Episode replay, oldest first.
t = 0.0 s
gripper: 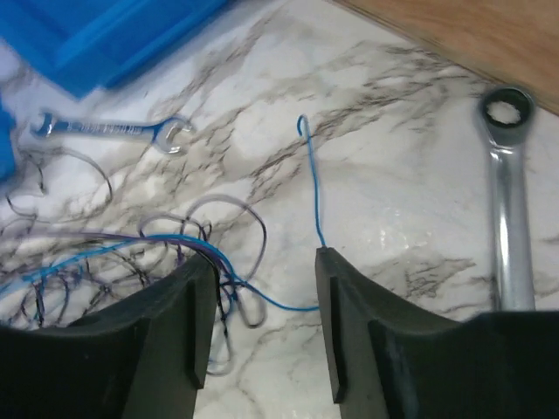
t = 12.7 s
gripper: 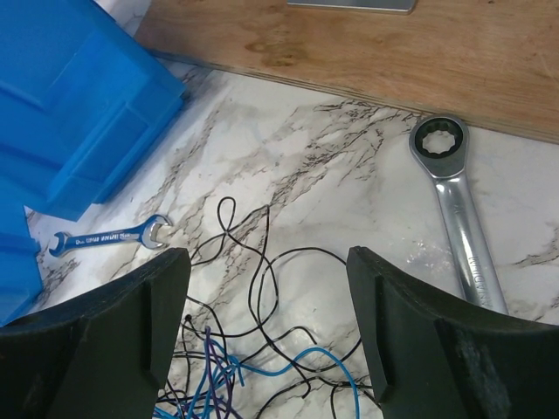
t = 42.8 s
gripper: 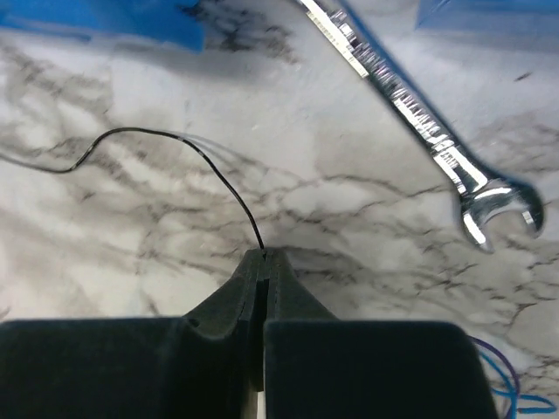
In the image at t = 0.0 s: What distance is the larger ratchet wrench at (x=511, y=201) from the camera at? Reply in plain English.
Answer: Roughly 19.3 centimetres.
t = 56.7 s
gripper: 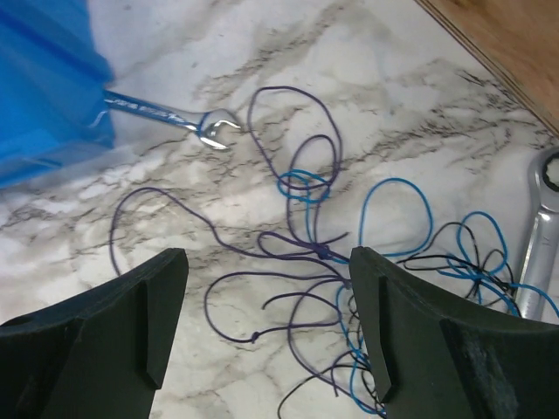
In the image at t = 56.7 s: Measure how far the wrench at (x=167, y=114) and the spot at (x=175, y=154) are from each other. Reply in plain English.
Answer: I'd say 3.0 centimetres.
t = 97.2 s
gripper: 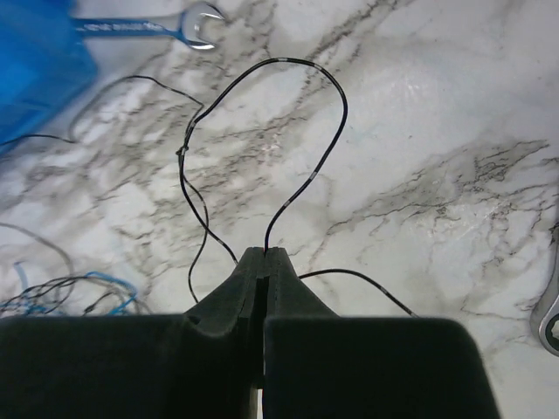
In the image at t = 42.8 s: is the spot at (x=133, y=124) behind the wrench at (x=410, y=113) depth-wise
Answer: Yes.
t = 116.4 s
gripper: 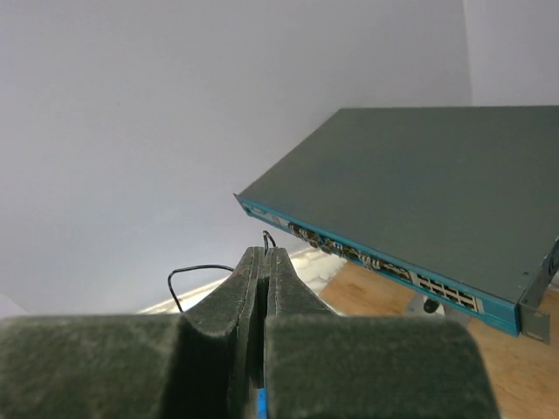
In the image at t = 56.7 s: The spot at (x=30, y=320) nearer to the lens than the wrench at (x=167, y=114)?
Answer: Yes.
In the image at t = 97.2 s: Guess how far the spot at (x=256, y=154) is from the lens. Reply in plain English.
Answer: It's 22.7 centimetres away.
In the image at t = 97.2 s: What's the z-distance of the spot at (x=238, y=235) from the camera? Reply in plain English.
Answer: Around 24.0 centimetres.
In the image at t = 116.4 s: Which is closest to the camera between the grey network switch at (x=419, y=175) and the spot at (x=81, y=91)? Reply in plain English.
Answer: That would be the grey network switch at (x=419, y=175).
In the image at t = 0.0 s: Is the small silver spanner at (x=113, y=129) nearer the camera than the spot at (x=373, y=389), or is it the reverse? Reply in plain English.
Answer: The nearer one is the spot at (x=373, y=389).
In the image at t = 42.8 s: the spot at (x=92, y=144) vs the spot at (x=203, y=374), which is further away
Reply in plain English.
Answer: The spot at (x=92, y=144) is more distant.
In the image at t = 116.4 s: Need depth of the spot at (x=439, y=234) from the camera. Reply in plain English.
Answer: That's 34.0 centimetres.
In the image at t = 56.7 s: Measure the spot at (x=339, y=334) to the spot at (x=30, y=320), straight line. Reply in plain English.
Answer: roughly 19.6 centimetres
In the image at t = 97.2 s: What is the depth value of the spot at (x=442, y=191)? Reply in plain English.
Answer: It's about 20.8 centimetres away.
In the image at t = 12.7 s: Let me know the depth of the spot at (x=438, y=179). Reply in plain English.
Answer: Close to 19.4 centimetres.
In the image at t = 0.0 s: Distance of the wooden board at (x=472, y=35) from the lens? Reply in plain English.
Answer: It's roughly 21.1 centimetres from the lens.
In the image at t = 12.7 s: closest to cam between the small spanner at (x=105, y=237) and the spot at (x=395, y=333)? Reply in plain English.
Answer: Closer: the spot at (x=395, y=333)
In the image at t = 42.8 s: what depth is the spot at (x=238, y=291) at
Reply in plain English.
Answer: 9.3 centimetres or so.
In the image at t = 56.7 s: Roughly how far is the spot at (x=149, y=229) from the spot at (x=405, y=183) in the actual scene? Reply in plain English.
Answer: Close to 18.6 centimetres.
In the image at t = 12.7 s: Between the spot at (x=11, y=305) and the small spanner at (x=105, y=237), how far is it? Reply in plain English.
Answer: 9.8 centimetres
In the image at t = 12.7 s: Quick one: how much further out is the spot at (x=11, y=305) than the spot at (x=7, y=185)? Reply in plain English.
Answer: Something like 4.2 centimetres.
